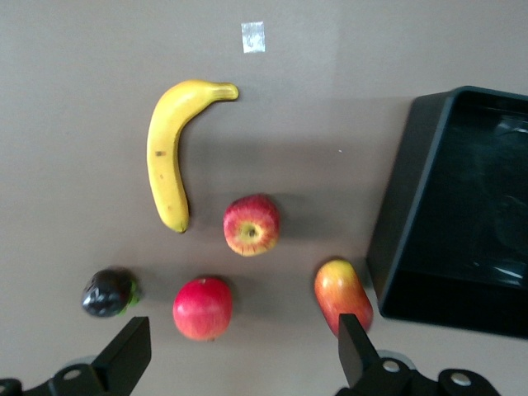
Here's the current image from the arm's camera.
(1) To grasp the apple seen at column 252, row 218, what opening width is needed? Use a full sentence.
Solution: The apple seen at column 252, row 218 is roughly 6.4 centimeters across.
(2) What distance is the fruit group seen at column 338, row 288 from the camera at? Use a full sentence.
Solution: The fruit group seen at column 338, row 288 lies at roughly 39.2 centimeters from the camera.
